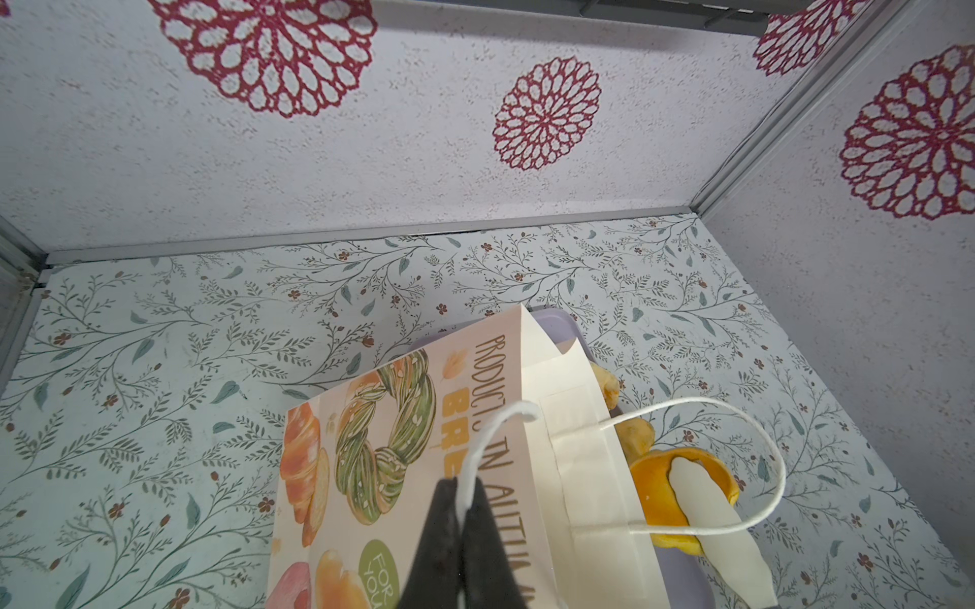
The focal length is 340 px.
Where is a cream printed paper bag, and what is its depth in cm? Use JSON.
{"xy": [381, 436], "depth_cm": 23.6}
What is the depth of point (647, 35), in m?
0.46
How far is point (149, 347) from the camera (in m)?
0.42
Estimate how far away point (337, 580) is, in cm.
21.7
